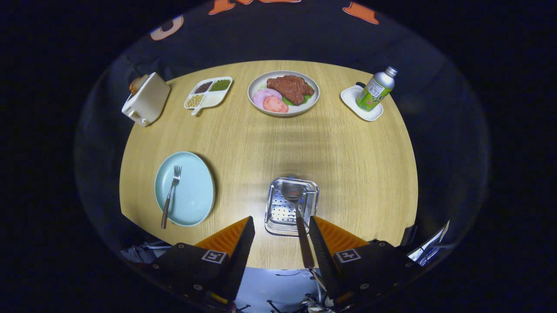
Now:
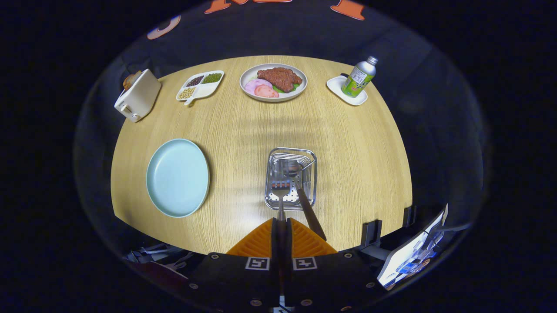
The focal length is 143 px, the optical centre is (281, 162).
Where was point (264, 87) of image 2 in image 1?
[273, 99]
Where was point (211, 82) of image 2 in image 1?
[219, 90]
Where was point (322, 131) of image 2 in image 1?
[331, 150]
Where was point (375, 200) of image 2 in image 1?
[377, 221]
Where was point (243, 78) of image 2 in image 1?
[252, 88]
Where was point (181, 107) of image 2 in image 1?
[189, 115]
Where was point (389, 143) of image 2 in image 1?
[400, 162]
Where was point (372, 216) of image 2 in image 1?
[371, 236]
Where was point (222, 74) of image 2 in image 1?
[230, 82]
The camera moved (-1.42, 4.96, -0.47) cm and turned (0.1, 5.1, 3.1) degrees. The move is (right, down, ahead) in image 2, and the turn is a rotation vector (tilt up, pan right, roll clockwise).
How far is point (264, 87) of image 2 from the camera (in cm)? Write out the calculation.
In image 1: (273, 99)
Lens distortion: too large to triangulate
Estimated depth ≈ 34.9 cm
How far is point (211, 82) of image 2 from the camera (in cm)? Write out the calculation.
In image 1: (219, 90)
Lens distortion: too large to triangulate
Estimated depth ≈ 35.5 cm
